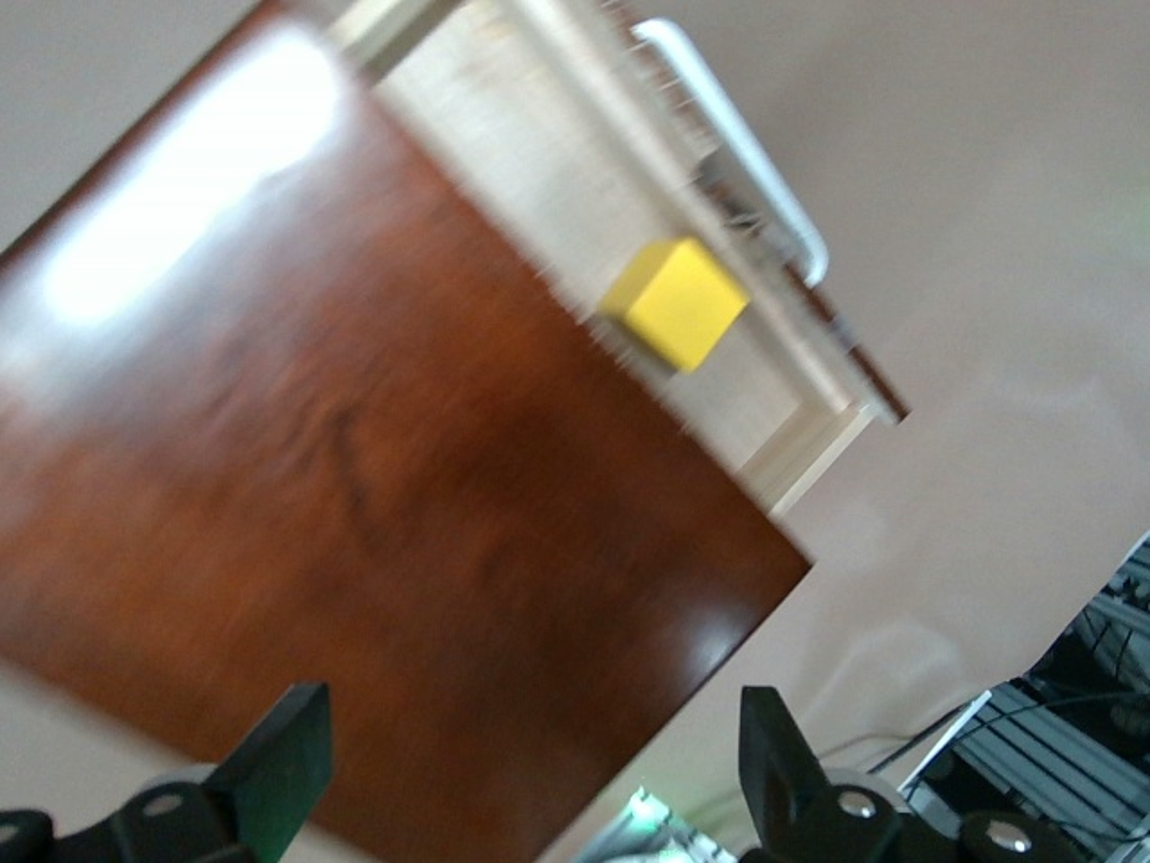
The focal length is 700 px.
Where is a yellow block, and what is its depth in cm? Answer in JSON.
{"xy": [676, 297], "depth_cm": 36.7}
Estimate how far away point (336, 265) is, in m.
0.264
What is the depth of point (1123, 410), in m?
0.689
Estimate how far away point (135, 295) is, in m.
0.247
